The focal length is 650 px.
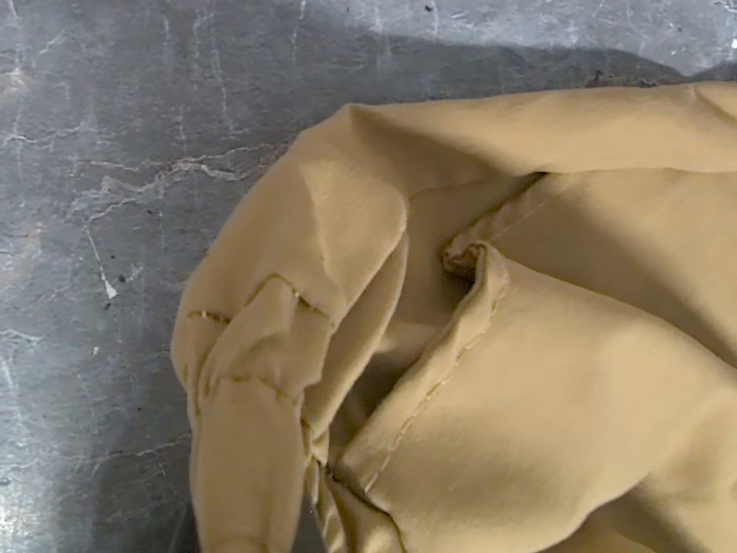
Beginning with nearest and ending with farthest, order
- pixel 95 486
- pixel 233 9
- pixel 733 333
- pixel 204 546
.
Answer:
pixel 204 546
pixel 233 9
pixel 95 486
pixel 733 333

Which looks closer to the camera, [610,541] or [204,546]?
[204,546]

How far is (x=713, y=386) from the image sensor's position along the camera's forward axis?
0.227 m

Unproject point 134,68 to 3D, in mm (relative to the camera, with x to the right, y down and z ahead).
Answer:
(-63, -52, 160)

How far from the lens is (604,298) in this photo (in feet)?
0.686

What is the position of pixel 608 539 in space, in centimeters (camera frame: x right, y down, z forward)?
(6.7, 7.0, 22.6)

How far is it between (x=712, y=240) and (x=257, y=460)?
0.193 meters

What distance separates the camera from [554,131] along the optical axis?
190 millimetres

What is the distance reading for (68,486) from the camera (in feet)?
0.608

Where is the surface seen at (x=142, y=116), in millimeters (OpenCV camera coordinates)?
(-62, -40, 164)

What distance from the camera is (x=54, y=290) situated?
169 millimetres

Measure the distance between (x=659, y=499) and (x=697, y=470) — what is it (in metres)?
0.015

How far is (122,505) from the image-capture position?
0.631ft

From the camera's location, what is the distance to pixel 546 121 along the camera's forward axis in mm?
188

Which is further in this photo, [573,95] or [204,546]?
[573,95]

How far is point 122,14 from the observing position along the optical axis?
0.155m

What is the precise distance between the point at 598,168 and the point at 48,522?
7.31 inches

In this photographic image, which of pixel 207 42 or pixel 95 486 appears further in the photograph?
pixel 95 486

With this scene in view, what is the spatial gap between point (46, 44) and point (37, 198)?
0.126ft

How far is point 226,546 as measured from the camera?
0.245 ft

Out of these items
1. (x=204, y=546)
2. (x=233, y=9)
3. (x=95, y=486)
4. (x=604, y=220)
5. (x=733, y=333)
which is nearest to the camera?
(x=204, y=546)

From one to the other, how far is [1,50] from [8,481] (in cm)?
11.2

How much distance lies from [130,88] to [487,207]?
0.107m
